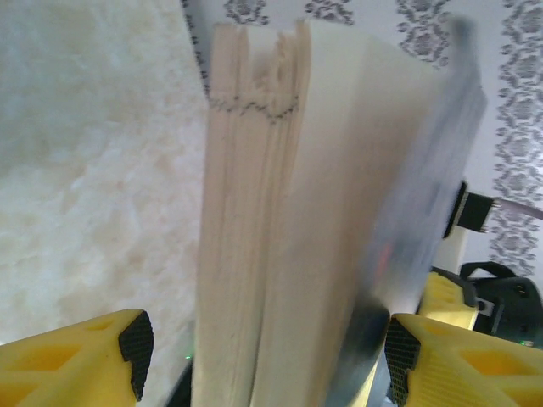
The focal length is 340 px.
Question: Which sits further from the lens, the point at 511,14 or the point at 491,173?
Answer: point at 491,173

Question: In this image, which is closer: the point at 361,25 or the point at 140,91?
Answer: point at 140,91

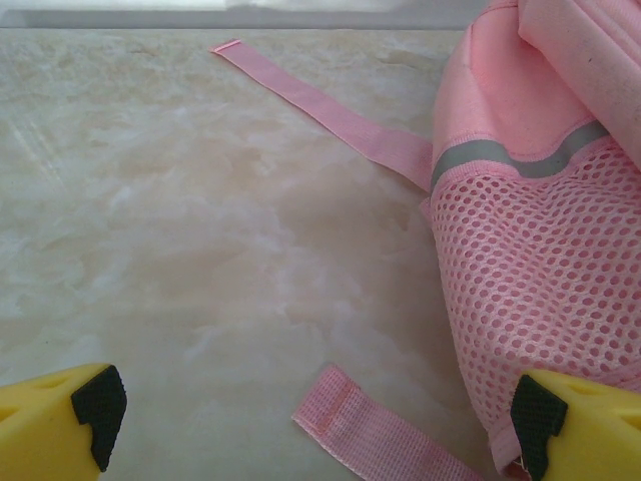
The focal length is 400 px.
Question: Which sits further from the lens, the point at 49,52 or the point at 447,238?
Answer: point at 49,52

Question: In this image, which is closer: the point at 258,149 or the point at 389,380?
Answer: point at 389,380

